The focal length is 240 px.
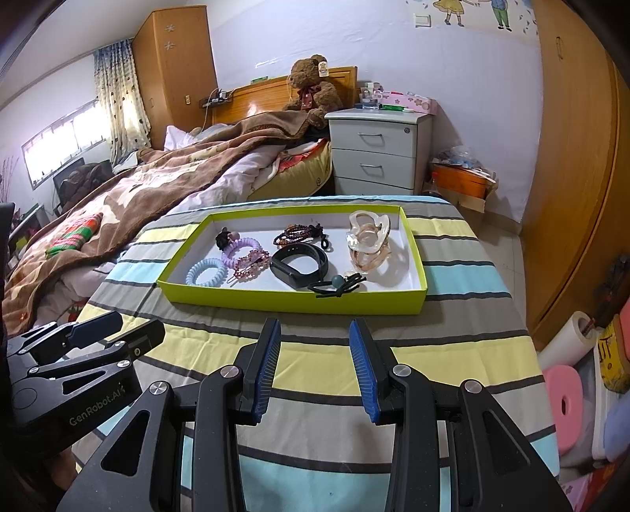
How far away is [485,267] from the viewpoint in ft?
0.772

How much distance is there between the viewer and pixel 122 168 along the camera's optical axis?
1.718m

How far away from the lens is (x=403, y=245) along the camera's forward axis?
0.279m

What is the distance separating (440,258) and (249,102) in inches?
75.71

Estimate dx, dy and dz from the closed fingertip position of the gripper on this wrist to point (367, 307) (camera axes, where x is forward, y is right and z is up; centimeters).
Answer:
(7.5, 4.6, 0.0)

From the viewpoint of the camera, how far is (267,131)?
0.950 metres

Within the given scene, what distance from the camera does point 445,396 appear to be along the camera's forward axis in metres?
0.067

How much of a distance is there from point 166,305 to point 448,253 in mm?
344

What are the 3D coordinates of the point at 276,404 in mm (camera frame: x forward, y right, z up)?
(159, -28, -105)

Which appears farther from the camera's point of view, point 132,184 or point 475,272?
point 132,184

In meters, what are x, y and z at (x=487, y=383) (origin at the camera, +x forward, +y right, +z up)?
(0.140, 0.140, -0.095)

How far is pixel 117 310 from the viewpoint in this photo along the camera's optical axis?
24.5 centimetres

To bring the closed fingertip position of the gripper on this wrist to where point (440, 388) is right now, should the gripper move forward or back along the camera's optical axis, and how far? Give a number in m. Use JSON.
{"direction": "back", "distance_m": 0.058}

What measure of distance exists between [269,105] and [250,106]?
214mm

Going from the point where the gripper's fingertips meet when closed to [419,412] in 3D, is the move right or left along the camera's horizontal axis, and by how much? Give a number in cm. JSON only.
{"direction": "right", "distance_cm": 3.0}

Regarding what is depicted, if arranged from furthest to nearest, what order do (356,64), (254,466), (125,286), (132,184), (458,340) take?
(356,64), (132,184), (125,286), (458,340), (254,466)

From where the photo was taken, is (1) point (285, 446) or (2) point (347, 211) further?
(2) point (347, 211)

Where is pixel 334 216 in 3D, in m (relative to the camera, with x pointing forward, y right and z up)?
(0.316, 0.028, 0.064)

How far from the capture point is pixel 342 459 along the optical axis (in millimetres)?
122

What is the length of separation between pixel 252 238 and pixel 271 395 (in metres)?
0.219

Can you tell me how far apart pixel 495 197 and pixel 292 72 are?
1295 mm

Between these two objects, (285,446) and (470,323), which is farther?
(470,323)

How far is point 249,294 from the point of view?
0.211 metres

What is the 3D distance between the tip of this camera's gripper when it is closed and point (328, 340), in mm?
75

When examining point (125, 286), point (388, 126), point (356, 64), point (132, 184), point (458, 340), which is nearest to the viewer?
point (458, 340)

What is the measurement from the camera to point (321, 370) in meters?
0.177

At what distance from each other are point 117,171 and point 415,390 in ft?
8.995
